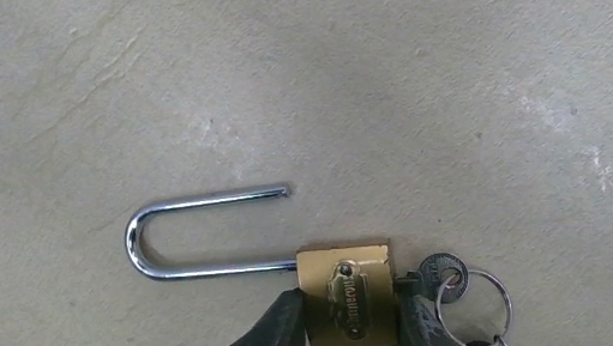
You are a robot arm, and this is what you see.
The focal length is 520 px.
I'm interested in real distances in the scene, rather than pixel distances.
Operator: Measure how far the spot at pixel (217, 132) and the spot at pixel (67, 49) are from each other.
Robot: That's roughly 4.9 cm.
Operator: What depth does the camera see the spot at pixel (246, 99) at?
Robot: Looks like 14.9 cm.
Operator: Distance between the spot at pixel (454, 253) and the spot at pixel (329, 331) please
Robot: It comes to 4.1 cm.
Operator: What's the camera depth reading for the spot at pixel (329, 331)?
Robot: Around 14.0 cm.
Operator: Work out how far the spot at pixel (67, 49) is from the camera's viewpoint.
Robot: Estimated at 15.9 cm.
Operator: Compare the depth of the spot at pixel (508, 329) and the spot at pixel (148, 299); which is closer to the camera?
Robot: The spot at pixel (508, 329).
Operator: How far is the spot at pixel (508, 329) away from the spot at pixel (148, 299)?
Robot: It's about 11.0 cm.
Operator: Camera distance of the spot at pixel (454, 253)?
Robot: It's 14.2 cm away.
